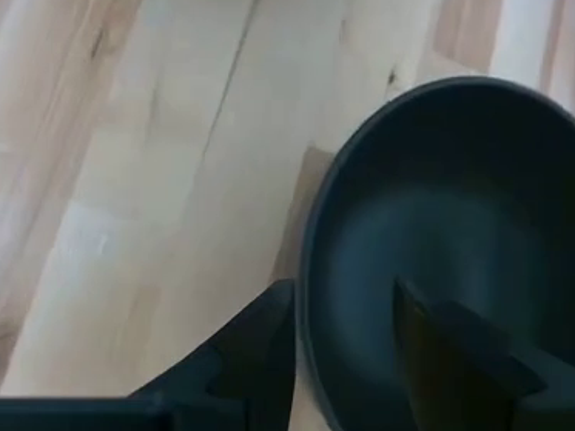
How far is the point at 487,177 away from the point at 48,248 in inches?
7.08

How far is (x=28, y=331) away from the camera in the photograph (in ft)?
0.606

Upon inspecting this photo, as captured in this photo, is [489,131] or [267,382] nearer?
[267,382]

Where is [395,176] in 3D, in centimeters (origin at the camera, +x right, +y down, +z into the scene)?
(4.4, -1.6, 20.5)

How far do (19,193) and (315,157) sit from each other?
0.399 ft

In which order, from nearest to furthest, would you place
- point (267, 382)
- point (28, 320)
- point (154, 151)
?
point (267, 382) < point (28, 320) < point (154, 151)

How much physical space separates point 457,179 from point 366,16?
9.5 centimetres

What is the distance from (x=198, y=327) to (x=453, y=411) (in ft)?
0.480

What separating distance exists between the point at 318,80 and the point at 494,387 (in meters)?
0.191

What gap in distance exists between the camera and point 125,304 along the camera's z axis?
0.645ft

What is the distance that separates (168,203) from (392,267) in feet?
0.321

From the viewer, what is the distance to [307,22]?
0.233m

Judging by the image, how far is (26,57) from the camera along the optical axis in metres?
0.192

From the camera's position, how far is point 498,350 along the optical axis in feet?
0.228

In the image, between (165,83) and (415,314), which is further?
(165,83)

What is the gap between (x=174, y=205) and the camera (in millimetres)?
206

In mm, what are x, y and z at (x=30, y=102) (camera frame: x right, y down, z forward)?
(-98, -43, 191)

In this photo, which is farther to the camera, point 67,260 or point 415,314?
point 67,260

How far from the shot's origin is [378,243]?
0.212 metres

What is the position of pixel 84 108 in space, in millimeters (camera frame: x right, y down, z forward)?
(-80, -42, 197)

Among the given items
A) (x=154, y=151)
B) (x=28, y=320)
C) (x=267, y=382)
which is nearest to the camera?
(x=267, y=382)

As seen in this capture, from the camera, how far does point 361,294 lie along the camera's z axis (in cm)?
20.6

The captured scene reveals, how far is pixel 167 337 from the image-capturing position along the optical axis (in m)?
0.200
